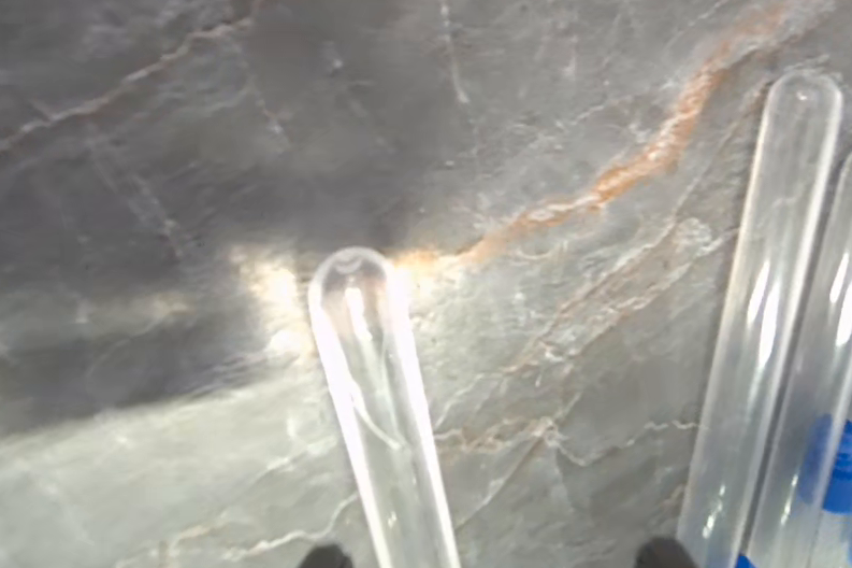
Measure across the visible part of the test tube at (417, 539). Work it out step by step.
Real size ~ 1.6 cm
Opposite edges: (375, 548), (454, 532)
Size in pixels = sqrt((454 - 375)**2 + (548 - 532)**2) = 81 px
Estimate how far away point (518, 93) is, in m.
0.11
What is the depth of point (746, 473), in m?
0.18
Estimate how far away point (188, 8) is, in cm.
8.8
